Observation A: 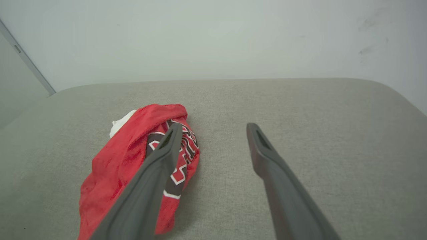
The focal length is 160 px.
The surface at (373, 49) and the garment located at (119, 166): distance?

Close to 745 mm.

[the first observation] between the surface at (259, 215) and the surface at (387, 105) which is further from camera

The surface at (387, 105), by depth.

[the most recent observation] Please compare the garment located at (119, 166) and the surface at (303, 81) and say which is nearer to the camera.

Closer: the garment located at (119, 166)

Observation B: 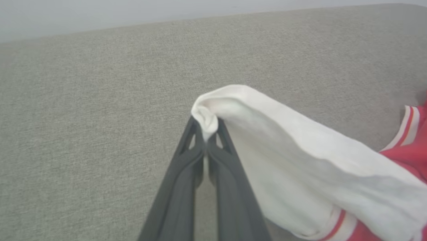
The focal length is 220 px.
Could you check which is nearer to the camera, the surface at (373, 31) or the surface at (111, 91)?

The surface at (111, 91) is closer to the camera.

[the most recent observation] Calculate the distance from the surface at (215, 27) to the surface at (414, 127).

Estimated: 277 mm.

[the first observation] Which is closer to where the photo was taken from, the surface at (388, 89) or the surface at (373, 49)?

The surface at (388, 89) is closer to the camera.

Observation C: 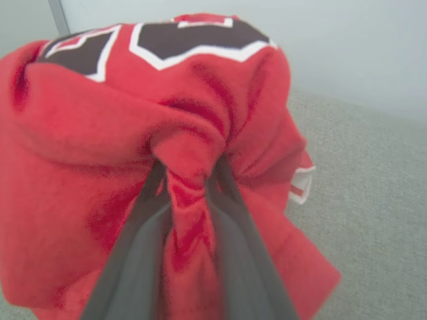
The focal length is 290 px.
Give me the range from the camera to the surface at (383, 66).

That's 431 mm.

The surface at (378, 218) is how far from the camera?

About 241 mm from the camera.

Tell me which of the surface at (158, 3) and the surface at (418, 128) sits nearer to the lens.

Looks like the surface at (418, 128).

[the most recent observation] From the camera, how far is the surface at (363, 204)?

249 mm.

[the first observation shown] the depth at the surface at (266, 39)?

Depth: 534 mm.

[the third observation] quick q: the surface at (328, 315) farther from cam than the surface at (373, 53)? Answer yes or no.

No

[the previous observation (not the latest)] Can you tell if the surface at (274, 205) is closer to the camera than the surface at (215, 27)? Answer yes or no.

Yes

